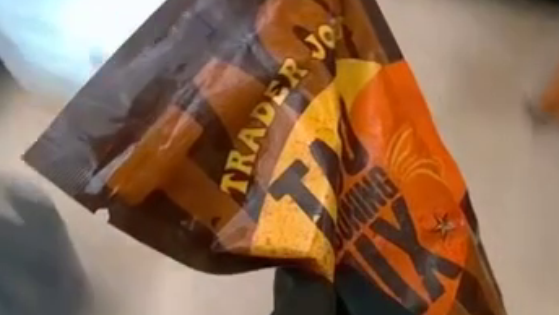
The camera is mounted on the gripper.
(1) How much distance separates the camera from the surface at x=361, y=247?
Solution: 0.111 m
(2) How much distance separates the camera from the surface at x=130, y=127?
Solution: 0.098 m
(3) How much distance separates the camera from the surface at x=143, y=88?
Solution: 0.100 m
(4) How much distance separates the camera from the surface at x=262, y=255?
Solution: 0.095 m
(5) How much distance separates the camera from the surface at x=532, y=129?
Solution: 0.369 m
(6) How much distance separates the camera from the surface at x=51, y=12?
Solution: 0.298 m
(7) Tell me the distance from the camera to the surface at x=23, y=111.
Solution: 0.350 m
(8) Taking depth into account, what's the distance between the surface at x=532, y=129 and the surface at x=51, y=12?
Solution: 0.317 m
